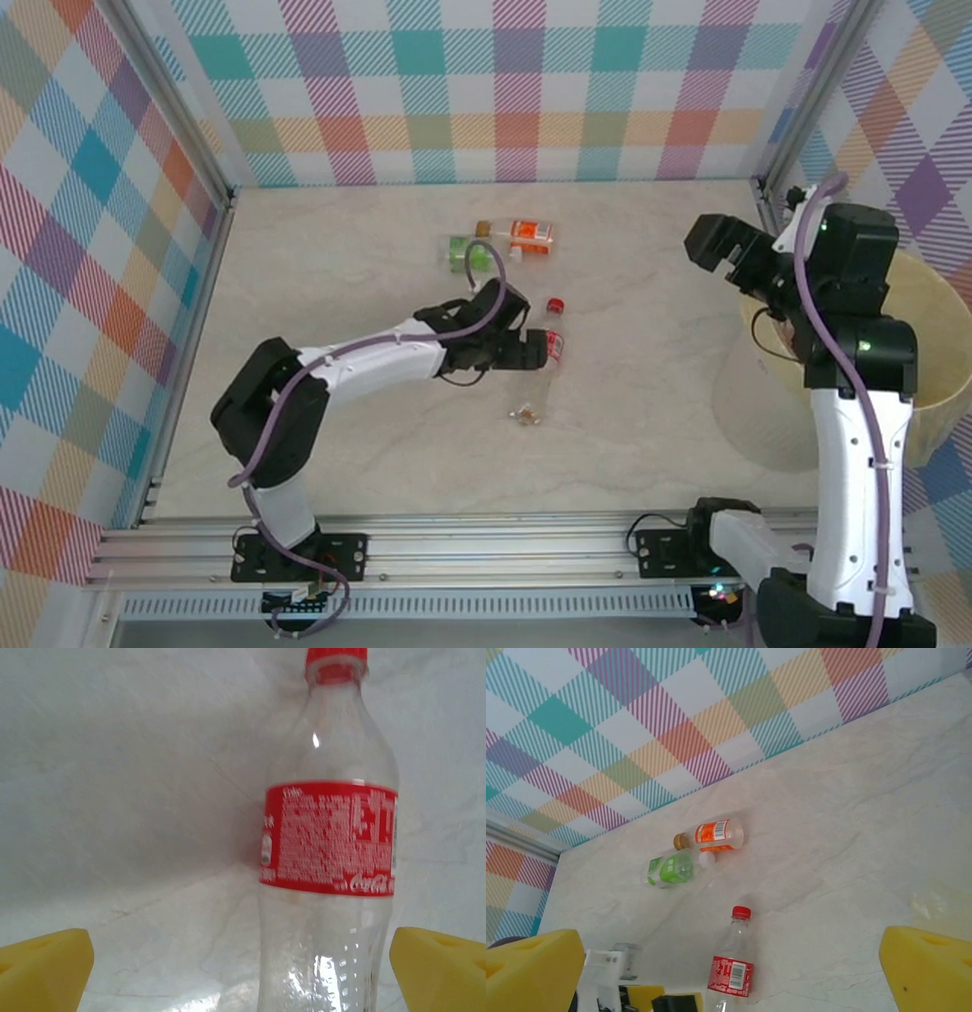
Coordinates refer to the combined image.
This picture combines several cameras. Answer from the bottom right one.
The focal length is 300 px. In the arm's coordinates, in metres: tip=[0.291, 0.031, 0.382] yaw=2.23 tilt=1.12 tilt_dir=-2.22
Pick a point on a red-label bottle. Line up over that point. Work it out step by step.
Red-label bottle: at (730, 970)
Going straight down, the gripper lands at: (878, 1007)
Gap right in the image ≈ -0.174 m
Gap up in the image ≈ 0.049 m
Image right, in the arm's axes = (cos(yaw), sin(yaw)) = (cos(2.23), sin(2.23)) = (-0.612, 0.790)
Image up, in the arm's axes = (-sin(yaw), cos(yaw)) = (-0.790, -0.612)
Move = gap right · image right + gap up · image up = -0.174 · (-0.612, 0.790) + 0.049 · (-0.790, -0.612) = (0.068, -0.167) m
Goal = tip + move = (0.291, 0.031) + (0.068, -0.167) = (0.359, -0.136) m
Length of the move = √(0.068² + (-0.167)²) = 0.180 m
Lined up to begin with (within 0.02 m)? 0.180 ≥ 0.02, so no
